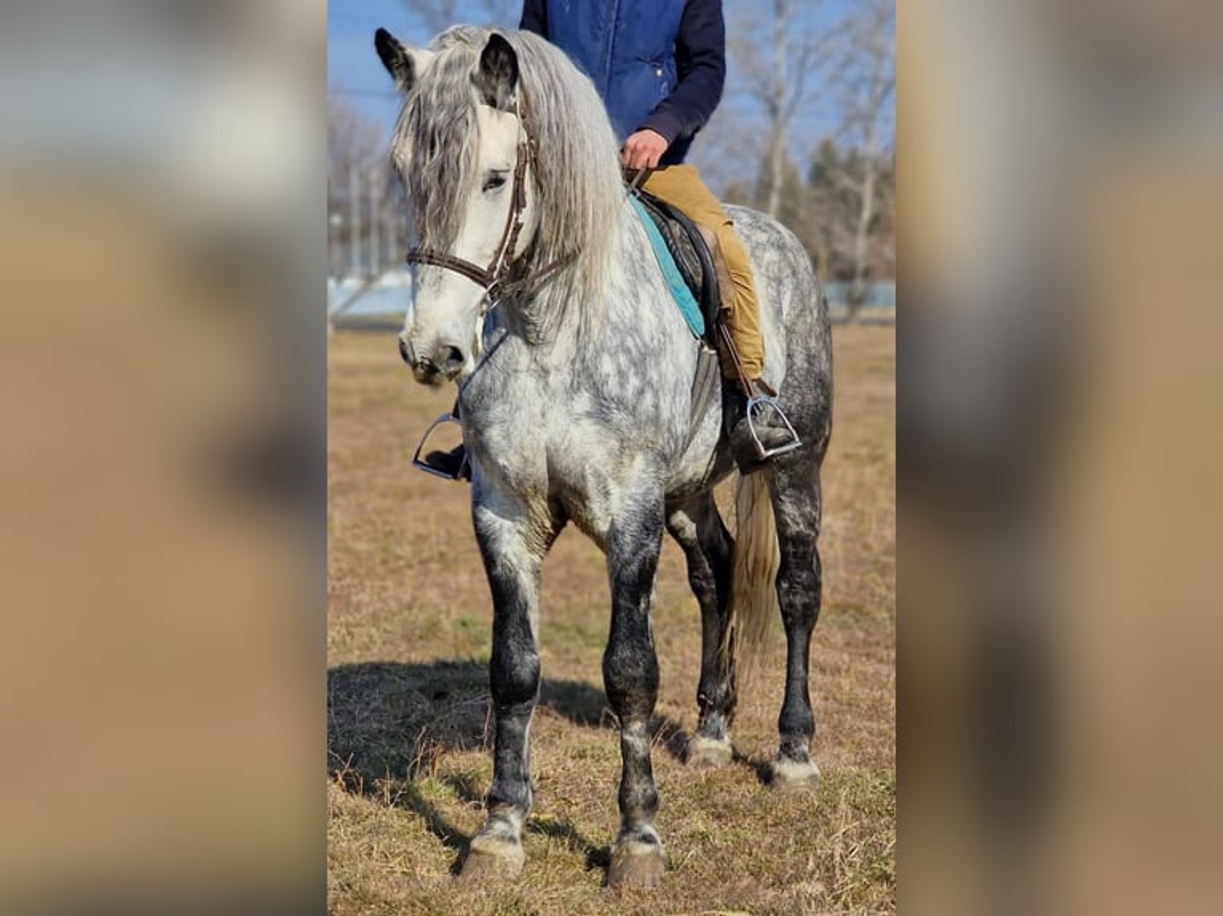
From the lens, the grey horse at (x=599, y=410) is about 3.9 m away.
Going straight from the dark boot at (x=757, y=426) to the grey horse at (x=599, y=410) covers 0.7 m.
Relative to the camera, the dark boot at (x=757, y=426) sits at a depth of 4.5 m.
